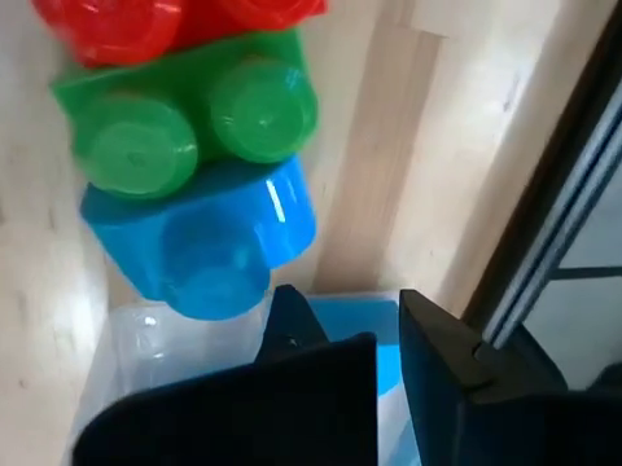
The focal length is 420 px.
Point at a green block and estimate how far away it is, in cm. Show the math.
Pixel: (218, 102)
Endpoints: (72, 144), (314, 92)
Span in the image = √((314 − 72)² + (144 − 92)²) = 248 px
True span ≈ 5.7 cm
Depth = focal length × true span ÷ span in the image = 420 × 5.7 ÷ 248 = 9.7 cm
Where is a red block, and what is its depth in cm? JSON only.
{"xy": [117, 31], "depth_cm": 8.5}
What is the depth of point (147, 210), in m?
0.108
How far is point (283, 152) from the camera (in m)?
0.110
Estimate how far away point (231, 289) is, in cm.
10.8
